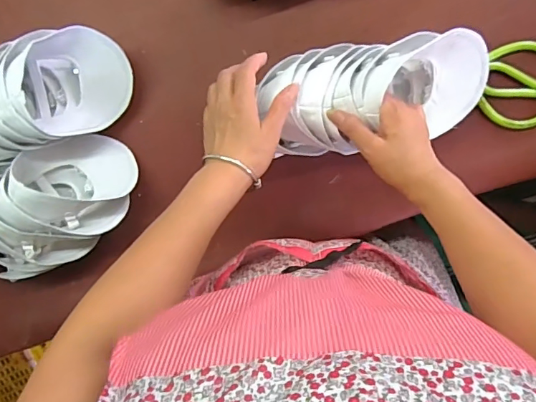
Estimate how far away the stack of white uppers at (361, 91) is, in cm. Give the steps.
Endpoints: (259, 113), (489, 67)
Actual size ≈ 27.4 cm
Apparent size = √((489 - 259)² + (113 - 67)²) = 235 px
Focal length ≈ 470 px
Depth = focal length · actual size / apparent size = 470 · 27.4 / 235 = 54.8 cm
